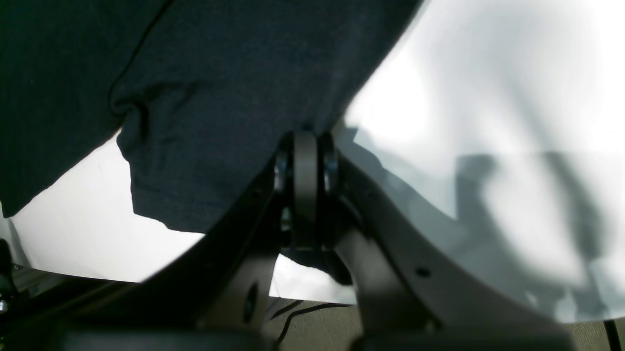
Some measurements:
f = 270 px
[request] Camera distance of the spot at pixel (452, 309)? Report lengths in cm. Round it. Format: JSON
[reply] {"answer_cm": 5}
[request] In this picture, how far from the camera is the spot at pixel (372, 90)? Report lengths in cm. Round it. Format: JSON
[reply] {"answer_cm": 13}
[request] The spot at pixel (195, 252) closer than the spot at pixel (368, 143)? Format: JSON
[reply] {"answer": true}
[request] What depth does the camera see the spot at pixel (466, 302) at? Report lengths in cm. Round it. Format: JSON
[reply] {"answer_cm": 5}
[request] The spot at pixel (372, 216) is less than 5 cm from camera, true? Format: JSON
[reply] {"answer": false}
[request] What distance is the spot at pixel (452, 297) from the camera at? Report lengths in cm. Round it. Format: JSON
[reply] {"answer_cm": 5}
